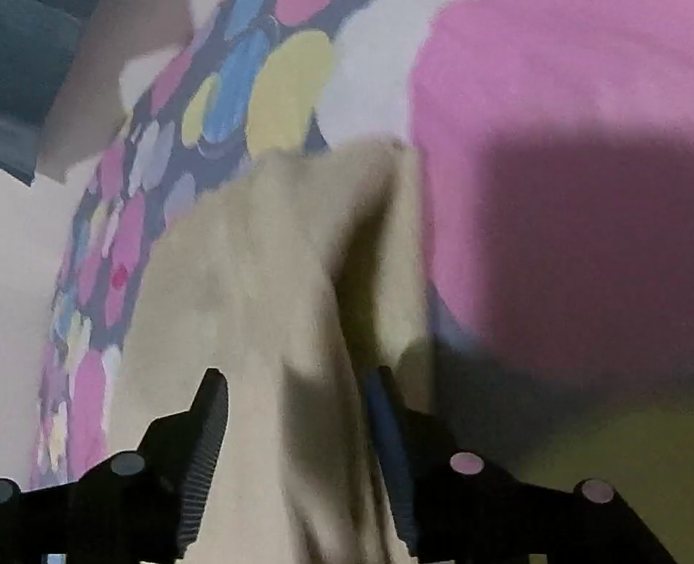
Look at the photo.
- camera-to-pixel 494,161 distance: 5.9 inches
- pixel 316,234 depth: 7.0 inches
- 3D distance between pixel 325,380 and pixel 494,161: 3.8 inches
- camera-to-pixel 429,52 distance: 7.4 inches
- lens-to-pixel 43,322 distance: 44.9 inches
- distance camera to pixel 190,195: 15.1 inches
